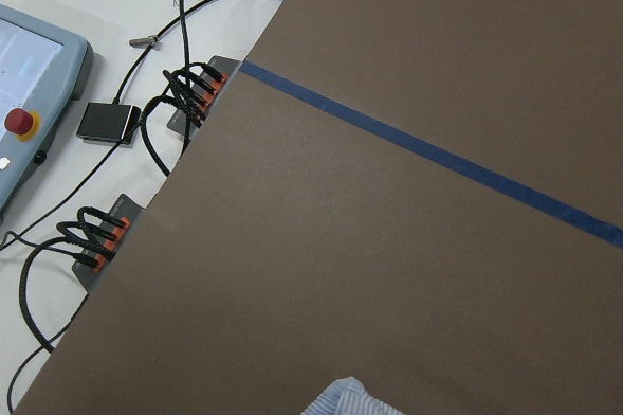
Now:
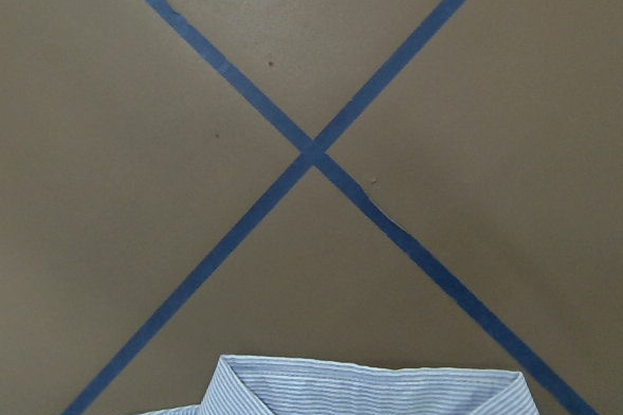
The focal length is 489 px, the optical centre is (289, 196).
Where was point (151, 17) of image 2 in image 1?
[565, 231]
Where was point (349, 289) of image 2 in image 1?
out of view
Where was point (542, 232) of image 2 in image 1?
out of view
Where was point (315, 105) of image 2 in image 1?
out of view
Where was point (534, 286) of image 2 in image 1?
out of view
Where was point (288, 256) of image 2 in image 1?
out of view
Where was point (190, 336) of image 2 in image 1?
out of view
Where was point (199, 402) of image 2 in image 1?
out of view
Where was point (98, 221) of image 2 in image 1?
out of view
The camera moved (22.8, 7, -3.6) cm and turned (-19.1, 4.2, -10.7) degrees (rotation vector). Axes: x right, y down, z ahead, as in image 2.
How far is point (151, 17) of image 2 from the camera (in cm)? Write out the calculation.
Match in image 1: (565, 231)
Lens distortion: small
Corrected for the turn = (565, 231) rotated by (19.1, -4.2, 10.7) degrees = (527, 115)
Parallax in x = 527 - 151 = 376 px
Pixels from centre = 527 - 289 = 238 px
Depth = (focal length * move right - pixels from centre * move ahead) / parallax = (489 * 22.8 - 238 * (-3.6)) / 376 = (11149.2 - (-856.8)) / 376 = 12006 / 376 = 31.9 cm
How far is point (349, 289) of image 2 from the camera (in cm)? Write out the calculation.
Match in image 1: out of view, so can't triangulate
Depth ~ 27.9 cm
